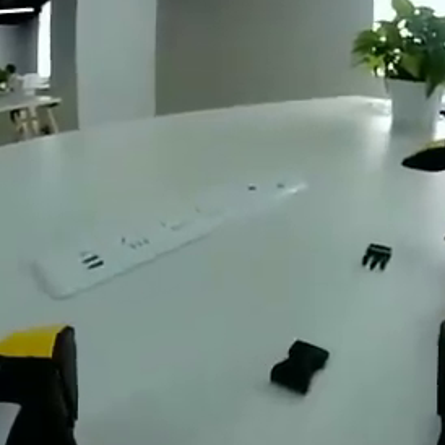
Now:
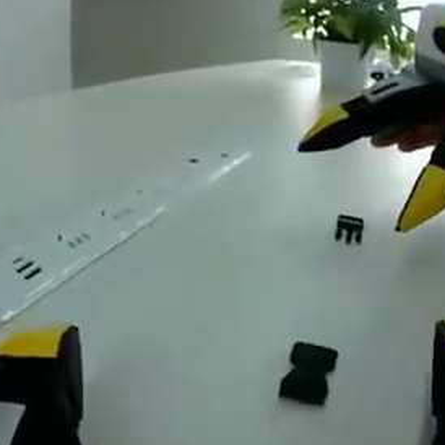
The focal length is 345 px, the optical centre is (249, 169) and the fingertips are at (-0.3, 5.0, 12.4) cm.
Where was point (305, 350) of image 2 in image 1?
[300, 348]
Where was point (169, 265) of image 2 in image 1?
[211, 270]
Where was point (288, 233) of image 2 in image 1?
[323, 256]
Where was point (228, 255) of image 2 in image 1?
[263, 268]
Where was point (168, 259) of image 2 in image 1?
[211, 265]
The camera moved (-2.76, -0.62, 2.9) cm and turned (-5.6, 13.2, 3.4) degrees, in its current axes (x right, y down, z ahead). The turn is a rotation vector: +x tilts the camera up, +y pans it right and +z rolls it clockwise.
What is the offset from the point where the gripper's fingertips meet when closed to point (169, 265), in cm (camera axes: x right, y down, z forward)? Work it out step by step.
In image 1: (211, 270)
Lens distortion: too large to triangulate
Depth ≈ 19.5 cm
Right of the camera ≈ -4.7 cm
Down from the camera ≈ 5.7 cm
Offset = (right, down, depth) - fingertips = (-4.7, 5.7, 19.5) - (-0.3, 5.0, 12.4) = (-4.4, 0.7, 7.1) cm
Would the fingertips close on that exact spot? no
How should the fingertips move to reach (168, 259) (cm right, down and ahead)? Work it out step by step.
In image 1: (211, 265)
Lens distortion: too large to triangulate
Depth ≈ 20.1 cm
Right of the camera ≈ -5.0 cm
Down from the camera ≈ 5.4 cm
Offset = (right, down, depth) - fingertips = (-5.0, 5.4, 20.1) - (-0.3, 5.0, 12.4) = (-4.7, 0.4, 7.7) cm
Would the fingertips close on that exact spot? no
